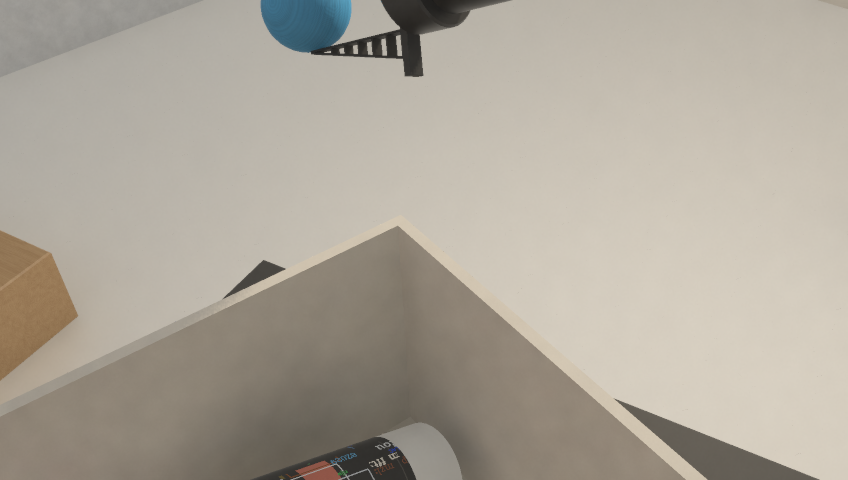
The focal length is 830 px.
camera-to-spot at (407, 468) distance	23 in
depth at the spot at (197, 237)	87 in
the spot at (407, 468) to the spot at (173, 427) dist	6 in
